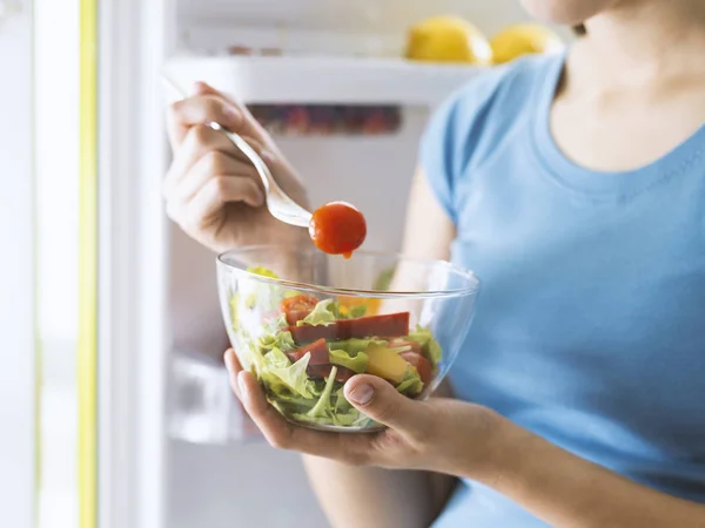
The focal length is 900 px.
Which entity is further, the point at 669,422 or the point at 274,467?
the point at 274,467

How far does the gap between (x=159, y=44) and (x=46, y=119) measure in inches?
6.1

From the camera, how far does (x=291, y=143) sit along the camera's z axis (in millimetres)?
1129

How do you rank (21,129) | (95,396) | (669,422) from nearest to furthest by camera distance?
(669,422) → (21,129) → (95,396)

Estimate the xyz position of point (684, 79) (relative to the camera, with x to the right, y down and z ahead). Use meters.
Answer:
(0.28, -0.16, 0.76)

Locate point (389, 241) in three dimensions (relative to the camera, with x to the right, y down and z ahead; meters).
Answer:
(0.05, -0.03, 1.22)

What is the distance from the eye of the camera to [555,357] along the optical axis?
75cm

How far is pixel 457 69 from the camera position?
109 cm

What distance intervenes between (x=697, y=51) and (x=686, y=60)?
0.04 feet

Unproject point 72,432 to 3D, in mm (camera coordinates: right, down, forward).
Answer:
(-319, 192, 1024)

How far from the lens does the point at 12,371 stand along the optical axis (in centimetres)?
93

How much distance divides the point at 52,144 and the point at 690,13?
637mm

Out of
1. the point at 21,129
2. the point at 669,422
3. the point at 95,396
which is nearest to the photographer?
the point at 669,422

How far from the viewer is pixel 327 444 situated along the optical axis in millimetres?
614

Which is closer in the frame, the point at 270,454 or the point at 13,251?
the point at 13,251

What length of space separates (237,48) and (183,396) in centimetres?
43

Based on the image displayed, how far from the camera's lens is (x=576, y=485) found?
65 centimetres

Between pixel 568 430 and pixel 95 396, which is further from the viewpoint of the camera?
pixel 95 396

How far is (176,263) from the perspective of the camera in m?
1.06

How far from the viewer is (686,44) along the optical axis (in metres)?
0.75

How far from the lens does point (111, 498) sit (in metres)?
1.10

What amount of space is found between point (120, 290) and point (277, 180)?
39cm

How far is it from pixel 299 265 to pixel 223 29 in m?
0.44
